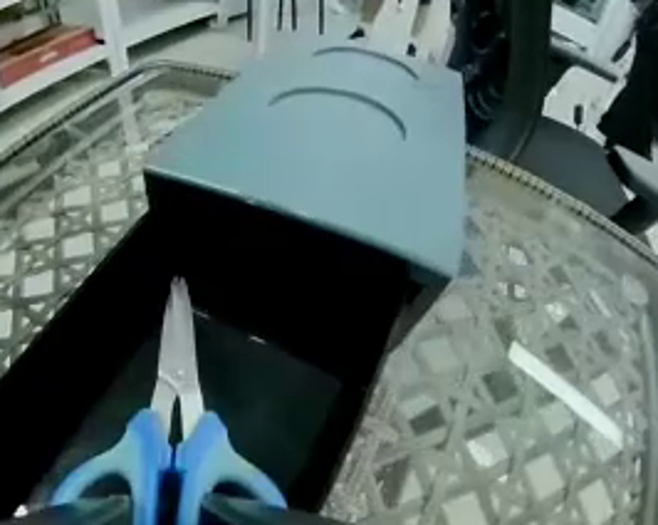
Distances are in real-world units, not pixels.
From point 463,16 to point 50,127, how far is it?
653 mm

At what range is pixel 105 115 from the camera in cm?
32.3

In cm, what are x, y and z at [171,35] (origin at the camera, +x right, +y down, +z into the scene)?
(-89.5, -152.7, 214.5)

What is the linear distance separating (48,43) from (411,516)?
2139 mm

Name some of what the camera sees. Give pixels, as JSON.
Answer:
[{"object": "scissors", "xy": [169, 469]}, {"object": "lattice table", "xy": [542, 328]}, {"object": "dark open box", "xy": [95, 333]}]

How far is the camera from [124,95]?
13.46 inches

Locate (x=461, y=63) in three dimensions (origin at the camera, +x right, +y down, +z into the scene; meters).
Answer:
(0.238, -0.329, 0.637)

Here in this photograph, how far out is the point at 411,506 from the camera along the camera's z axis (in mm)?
194

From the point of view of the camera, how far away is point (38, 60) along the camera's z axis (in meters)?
1.303

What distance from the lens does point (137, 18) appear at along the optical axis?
1.915 metres

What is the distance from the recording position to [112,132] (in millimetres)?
319

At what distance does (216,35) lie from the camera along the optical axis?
2.225 metres

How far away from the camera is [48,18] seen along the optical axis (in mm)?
1590
